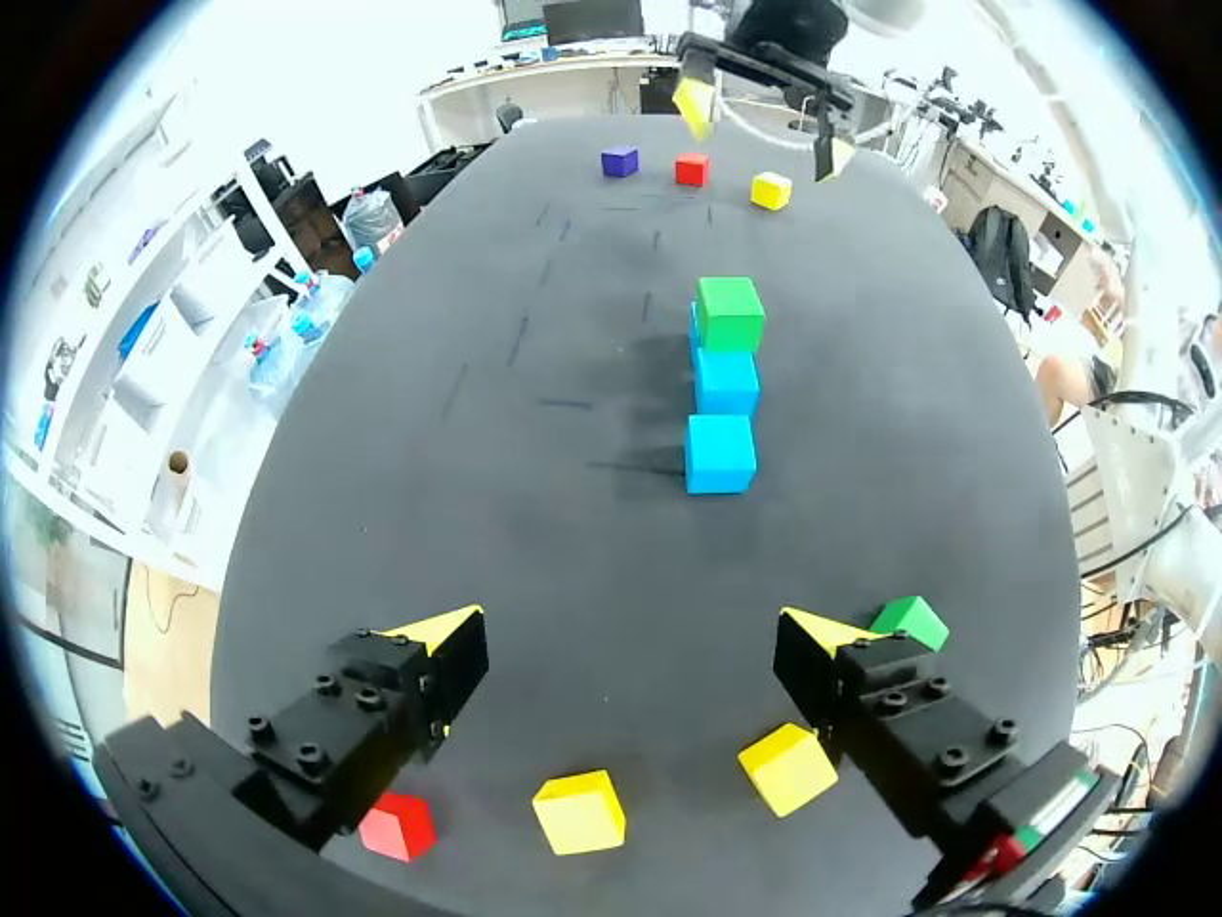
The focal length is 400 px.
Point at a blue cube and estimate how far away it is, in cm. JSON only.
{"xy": [718, 440], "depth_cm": 18.6}
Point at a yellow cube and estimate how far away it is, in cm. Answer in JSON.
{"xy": [579, 810], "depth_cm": 11.6}
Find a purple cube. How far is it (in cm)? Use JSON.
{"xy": [621, 161], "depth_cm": 34.7}
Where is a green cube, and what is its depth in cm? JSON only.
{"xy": [728, 300], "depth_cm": 18.6}
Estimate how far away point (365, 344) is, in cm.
27.3
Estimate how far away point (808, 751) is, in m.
0.122
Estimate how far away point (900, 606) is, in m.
0.156
